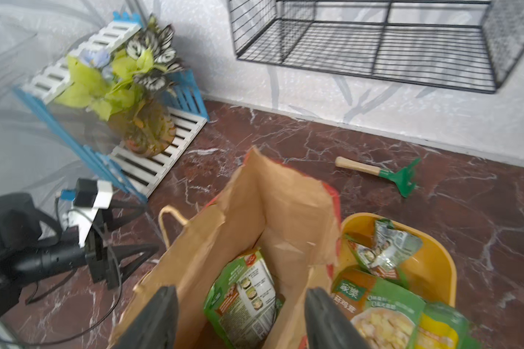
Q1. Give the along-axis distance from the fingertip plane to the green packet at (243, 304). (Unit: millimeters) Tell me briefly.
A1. Around 180 mm forward.

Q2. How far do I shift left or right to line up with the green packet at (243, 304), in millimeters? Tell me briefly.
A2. 5 mm right, roughly.

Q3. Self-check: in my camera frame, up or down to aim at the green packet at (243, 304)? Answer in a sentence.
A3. Head down to aim at the green packet at (243, 304).

